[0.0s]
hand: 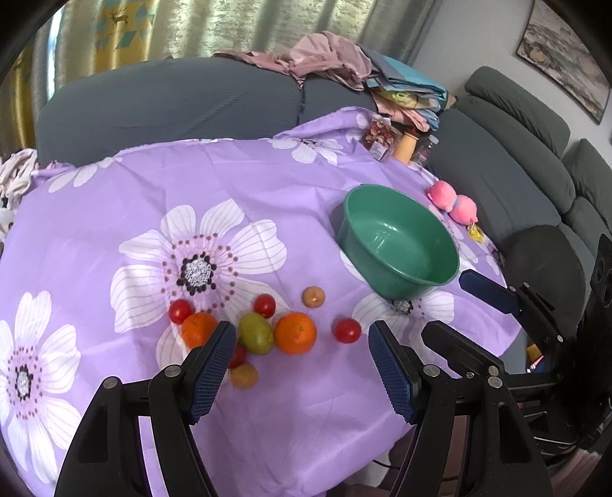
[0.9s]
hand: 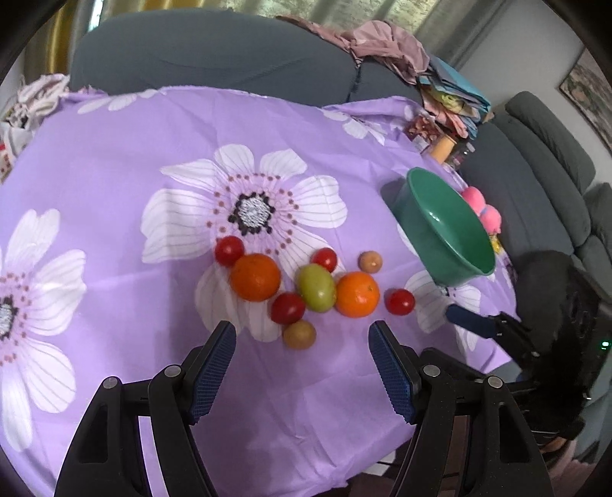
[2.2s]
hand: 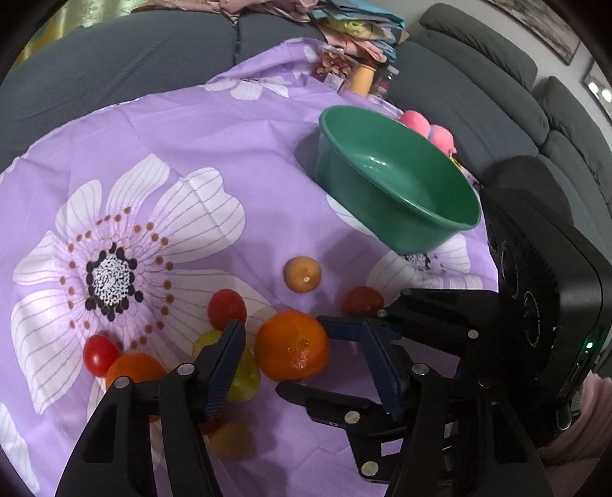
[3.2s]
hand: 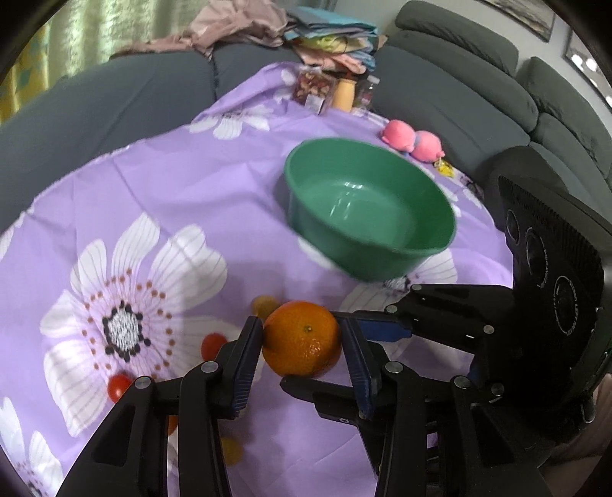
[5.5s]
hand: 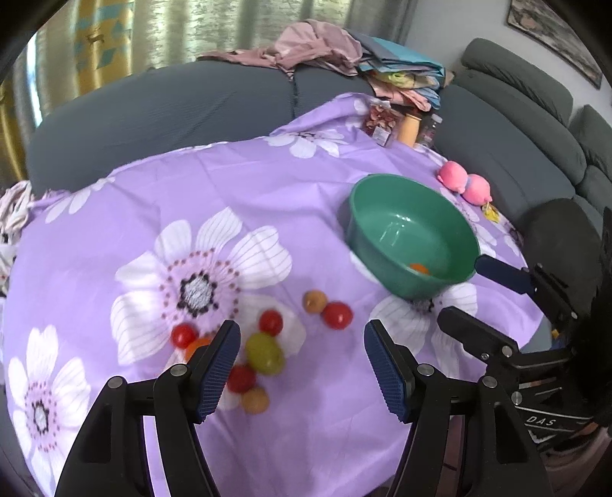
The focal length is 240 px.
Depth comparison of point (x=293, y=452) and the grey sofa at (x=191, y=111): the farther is the grey sofa at (x=191, y=111).
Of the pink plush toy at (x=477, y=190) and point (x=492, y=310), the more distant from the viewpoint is the pink plush toy at (x=477, y=190).
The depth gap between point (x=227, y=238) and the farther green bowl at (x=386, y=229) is 0.091 m.
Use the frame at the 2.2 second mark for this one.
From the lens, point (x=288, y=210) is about 0.193 m away.
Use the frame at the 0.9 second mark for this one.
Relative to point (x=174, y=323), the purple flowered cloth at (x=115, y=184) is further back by 0.044 m.
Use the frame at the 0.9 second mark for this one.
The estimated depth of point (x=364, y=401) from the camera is 0.170 m.
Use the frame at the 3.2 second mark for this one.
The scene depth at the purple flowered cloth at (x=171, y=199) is 0.261 m.
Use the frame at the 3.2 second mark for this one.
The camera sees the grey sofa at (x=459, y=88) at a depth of 0.495 m.
